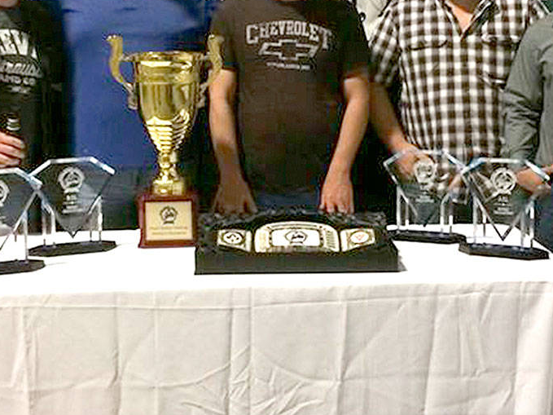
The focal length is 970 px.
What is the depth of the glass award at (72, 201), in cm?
213.1
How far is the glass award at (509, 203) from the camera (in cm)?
208.8
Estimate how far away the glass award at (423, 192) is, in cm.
227.0
